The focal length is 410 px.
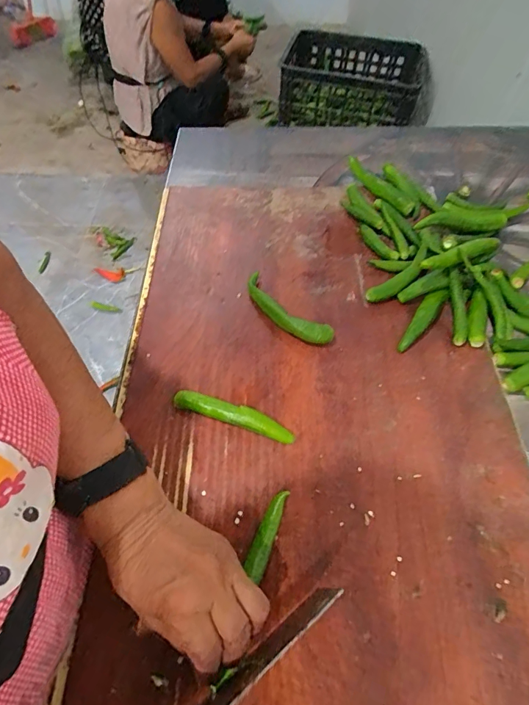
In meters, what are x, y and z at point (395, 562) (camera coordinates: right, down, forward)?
(0.110, 0.176, 0.346)

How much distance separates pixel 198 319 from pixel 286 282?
12.2 cm

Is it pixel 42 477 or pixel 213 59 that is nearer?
pixel 42 477

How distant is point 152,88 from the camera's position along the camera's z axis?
4.533 feet

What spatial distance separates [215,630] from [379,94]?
142.4cm

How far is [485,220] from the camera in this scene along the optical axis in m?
0.60

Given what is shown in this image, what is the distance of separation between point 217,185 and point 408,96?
77.4 cm

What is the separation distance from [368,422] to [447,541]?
0.12 metres

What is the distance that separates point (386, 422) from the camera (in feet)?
1.37

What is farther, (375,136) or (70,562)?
(375,136)

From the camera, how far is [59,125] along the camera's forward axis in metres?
1.95

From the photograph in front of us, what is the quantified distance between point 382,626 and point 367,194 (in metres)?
0.54

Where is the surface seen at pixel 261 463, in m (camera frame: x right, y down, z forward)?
(-0.003, 0.107, 0.395)

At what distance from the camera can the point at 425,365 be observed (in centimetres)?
45.8

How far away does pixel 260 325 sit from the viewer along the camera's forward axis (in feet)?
1.60

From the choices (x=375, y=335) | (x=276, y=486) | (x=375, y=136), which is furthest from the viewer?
(x=375, y=136)

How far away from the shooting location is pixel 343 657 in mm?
311

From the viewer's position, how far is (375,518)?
36.5cm

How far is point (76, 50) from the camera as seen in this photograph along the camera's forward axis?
2.23m

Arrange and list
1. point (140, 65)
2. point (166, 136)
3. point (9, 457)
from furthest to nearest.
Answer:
point (166, 136) > point (140, 65) > point (9, 457)

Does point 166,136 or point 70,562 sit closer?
point 70,562

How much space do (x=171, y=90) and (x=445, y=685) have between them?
164.3cm

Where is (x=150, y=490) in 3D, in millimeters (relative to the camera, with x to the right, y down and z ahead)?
(-85, 103, 307)
